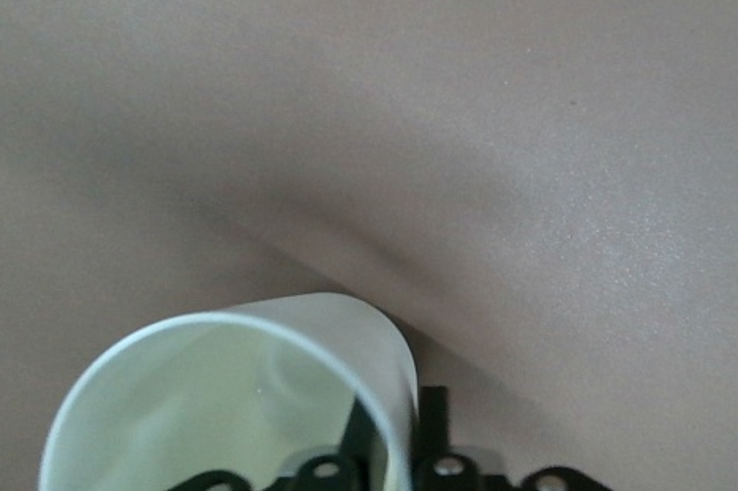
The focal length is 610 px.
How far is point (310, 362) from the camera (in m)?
0.198
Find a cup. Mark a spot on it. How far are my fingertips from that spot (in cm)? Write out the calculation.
Where the fingertips would meet: at (402, 416), depth ≈ 16.4 cm
Cup: at (244, 387), depth ≈ 18.9 cm
Forward = object depth - fingertip depth = 18.9 - 16.4 = 2.5 cm
Right of the fingertips ≈ -5.1 cm
Down from the fingertips ≈ 0.0 cm
Distance = √(forward² + right² + down²) = √(2.5² + (-5.1)² + 0.0²) = 5.7 cm
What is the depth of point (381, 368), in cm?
14.1
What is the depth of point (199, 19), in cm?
20.0
